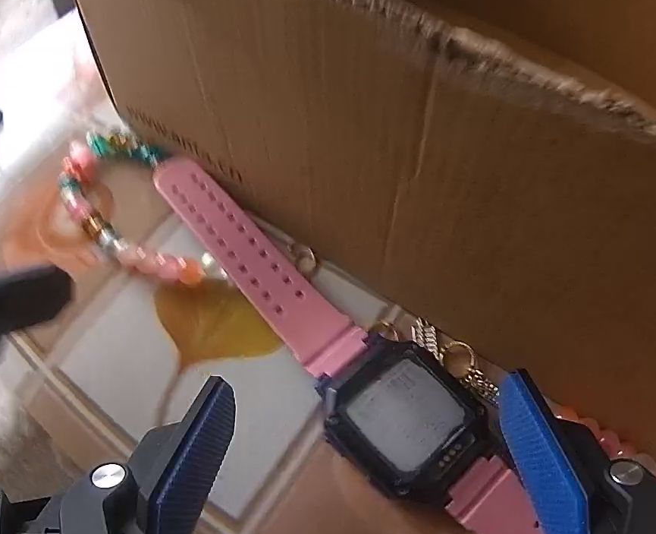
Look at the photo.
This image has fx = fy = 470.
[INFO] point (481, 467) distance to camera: 13.0 centimetres.
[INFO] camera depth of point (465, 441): 13.0 centimetres.
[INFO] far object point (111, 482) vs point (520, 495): Point (520, 495).
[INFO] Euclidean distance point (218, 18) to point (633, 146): 9.4 centimetres.
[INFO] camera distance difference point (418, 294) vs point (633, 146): 9.0 centimetres.
